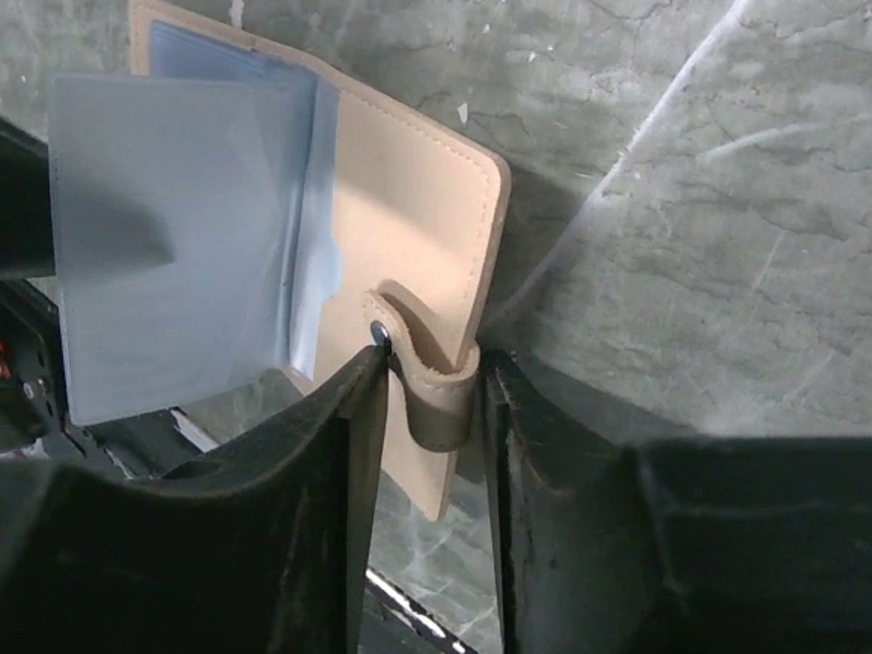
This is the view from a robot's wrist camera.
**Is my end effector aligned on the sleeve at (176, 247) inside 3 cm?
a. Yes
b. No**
b. No

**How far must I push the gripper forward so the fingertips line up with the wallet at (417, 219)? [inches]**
0.6 in.

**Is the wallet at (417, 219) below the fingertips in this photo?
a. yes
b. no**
b. no

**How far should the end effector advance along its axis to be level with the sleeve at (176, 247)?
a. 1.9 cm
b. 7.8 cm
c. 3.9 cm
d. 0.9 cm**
a. 1.9 cm

